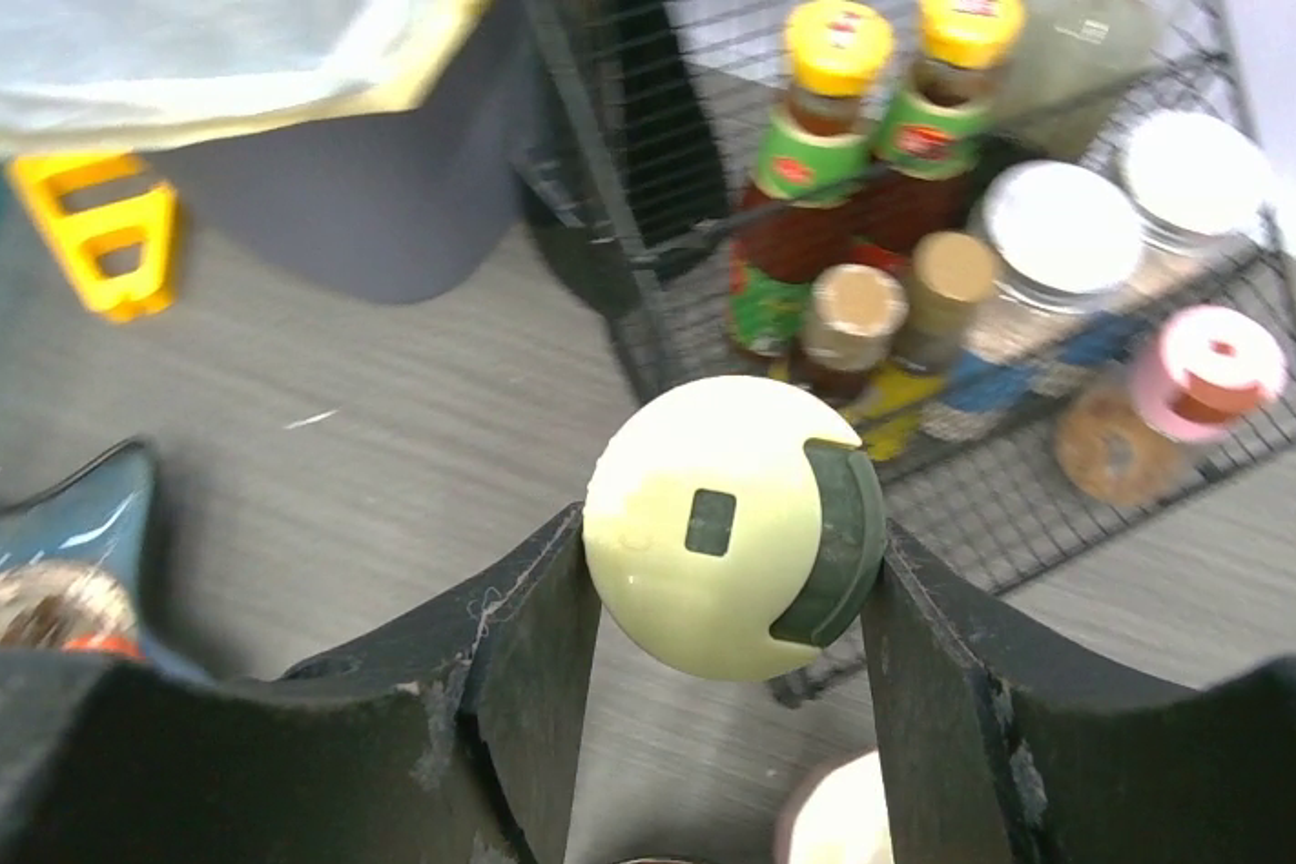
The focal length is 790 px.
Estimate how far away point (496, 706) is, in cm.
8.4
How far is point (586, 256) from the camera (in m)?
0.43
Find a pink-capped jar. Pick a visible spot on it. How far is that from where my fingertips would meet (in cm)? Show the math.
Where the fingertips would meet: at (731, 529), depth ≈ 14.9 cm
Pink-capped jar: at (1171, 401), depth ≈ 31.9 cm
Ahead = object depth − fingertip depth = 31.9 − 14.9 = 17.0 cm
Right of the fingertips ≈ 17.5 cm
Down from the fingertips ≈ -3.2 cm
Straight-line distance = √(ahead² + right² + down²) = √(17.0² + 17.5² + (-3.2)²) = 24.6 cm
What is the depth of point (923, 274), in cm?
26.9
